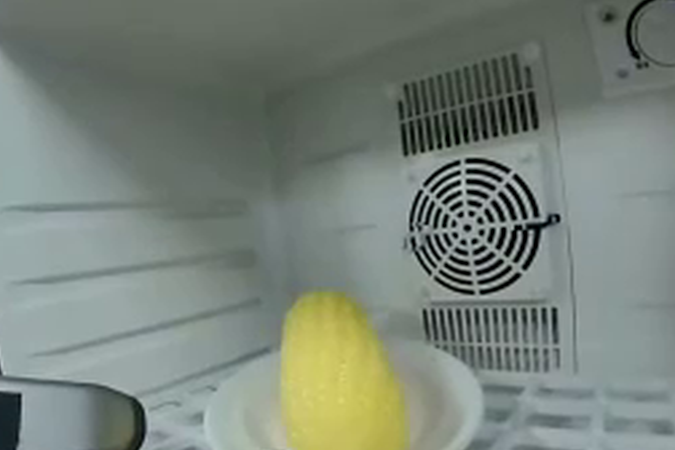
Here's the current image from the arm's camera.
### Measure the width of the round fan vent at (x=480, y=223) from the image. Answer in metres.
Around 0.083 m across.

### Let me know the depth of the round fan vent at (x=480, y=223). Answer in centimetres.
23.5 cm.

